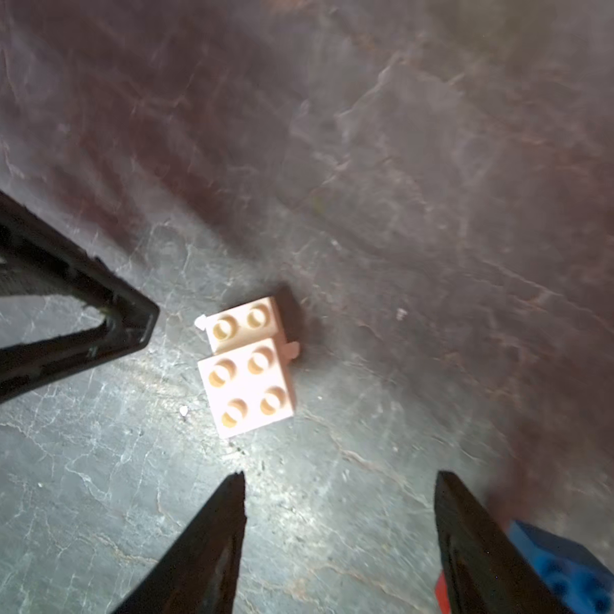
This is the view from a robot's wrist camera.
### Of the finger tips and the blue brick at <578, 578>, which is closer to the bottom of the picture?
The blue brick at <578, 578>.

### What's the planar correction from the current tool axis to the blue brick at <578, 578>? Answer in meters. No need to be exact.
Right by 0.09 m, down by 0.05 m.

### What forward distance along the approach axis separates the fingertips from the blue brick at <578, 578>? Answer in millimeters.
Approx. 8 mm.

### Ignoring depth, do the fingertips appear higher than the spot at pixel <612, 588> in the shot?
Yes.

